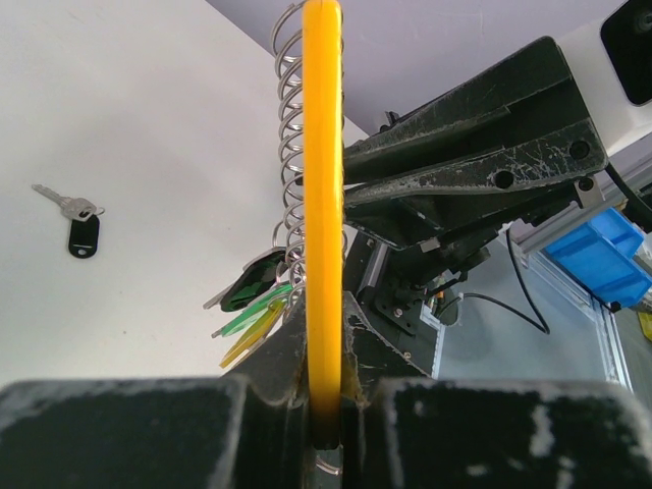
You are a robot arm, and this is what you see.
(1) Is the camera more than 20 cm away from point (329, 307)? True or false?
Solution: false
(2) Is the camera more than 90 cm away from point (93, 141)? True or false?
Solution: false
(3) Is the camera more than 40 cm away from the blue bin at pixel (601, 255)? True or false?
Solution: true
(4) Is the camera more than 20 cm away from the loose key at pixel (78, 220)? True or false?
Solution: true
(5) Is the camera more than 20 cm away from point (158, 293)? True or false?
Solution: true
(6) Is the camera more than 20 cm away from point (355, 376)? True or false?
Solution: false
